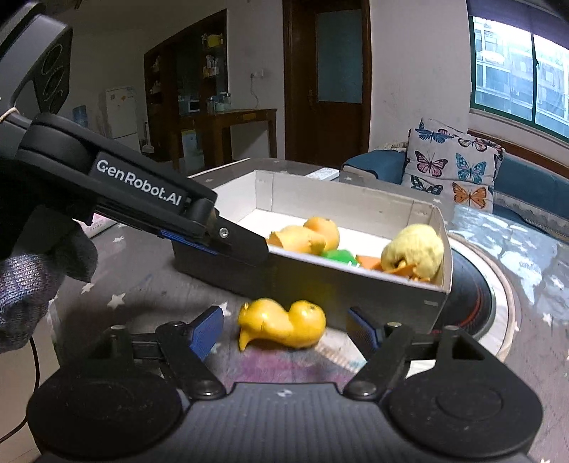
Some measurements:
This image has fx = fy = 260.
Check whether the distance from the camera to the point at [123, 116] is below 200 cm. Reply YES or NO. NO.
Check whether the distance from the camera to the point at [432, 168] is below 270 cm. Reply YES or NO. YES.
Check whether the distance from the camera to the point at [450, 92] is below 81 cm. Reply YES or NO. NO.
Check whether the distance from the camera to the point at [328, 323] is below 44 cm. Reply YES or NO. YES.
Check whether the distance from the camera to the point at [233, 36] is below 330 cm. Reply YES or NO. YES.
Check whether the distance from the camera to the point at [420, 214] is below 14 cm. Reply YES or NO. NO.
